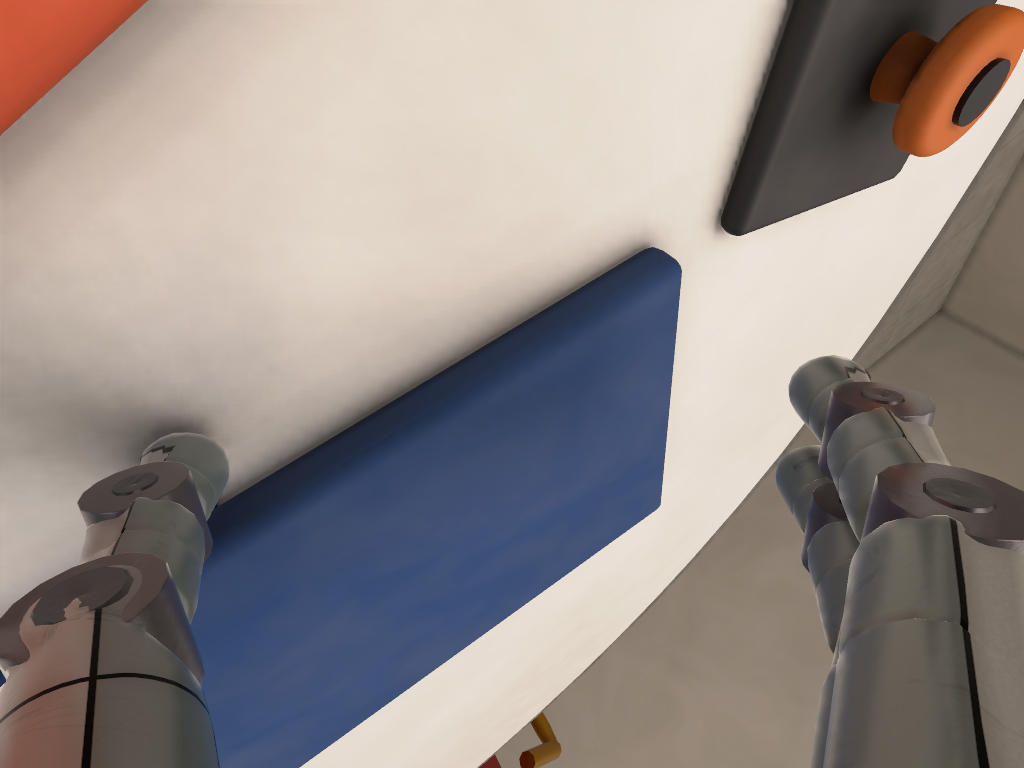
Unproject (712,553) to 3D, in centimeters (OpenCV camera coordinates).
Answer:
(118.9, 100.5, 315.2)

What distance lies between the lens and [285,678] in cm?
20.6

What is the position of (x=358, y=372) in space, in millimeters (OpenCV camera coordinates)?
(-43, -3, 148)

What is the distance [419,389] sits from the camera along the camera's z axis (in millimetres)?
160

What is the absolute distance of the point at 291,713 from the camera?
22.9 cm

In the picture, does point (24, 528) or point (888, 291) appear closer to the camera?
point (24, 528)

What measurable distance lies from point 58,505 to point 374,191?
10.5 centimetres

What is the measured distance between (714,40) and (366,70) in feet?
0.31

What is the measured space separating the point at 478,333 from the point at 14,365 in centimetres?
10.6

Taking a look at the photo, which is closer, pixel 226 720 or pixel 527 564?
pixel 226 720

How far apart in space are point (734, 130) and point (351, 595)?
20.3 centimetres

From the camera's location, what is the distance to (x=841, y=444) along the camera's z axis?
0.299 feet

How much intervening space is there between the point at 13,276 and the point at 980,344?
14.067 feet

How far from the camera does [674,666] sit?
9.640 ft

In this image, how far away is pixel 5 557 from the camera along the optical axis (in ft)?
0.41

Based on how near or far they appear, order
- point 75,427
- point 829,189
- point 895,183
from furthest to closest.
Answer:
point 895,183
point 829,189
point 75,427

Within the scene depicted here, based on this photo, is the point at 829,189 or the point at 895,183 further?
the point at 895,183

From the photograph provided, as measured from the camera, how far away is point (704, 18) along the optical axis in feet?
0.44

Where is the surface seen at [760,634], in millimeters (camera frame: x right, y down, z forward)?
(1346, 1356, 2878)

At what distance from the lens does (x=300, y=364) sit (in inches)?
5.36

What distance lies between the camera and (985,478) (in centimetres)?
7.1

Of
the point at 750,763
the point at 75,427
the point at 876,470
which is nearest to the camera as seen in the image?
the point at 876,470

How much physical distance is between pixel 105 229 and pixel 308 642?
160 mm
